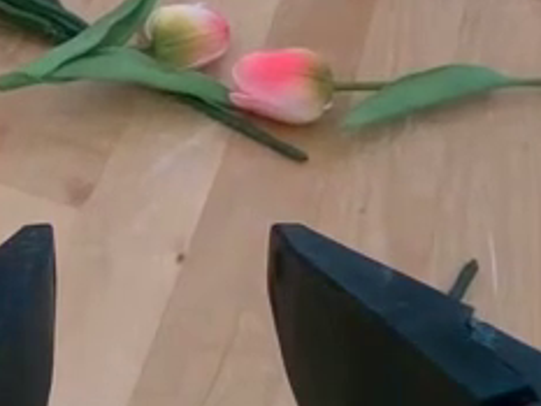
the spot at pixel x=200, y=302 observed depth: 0.30 m
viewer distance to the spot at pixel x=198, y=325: 0.29 m
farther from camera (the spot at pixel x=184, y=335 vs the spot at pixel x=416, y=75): The spot at pixel x=416, y=75
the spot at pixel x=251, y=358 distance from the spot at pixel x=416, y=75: 0.17 m
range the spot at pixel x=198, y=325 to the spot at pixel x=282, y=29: 0.18 m
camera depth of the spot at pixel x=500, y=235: 0.35 m
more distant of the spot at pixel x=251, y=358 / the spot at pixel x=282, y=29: The spot at pixel x=282, y=29
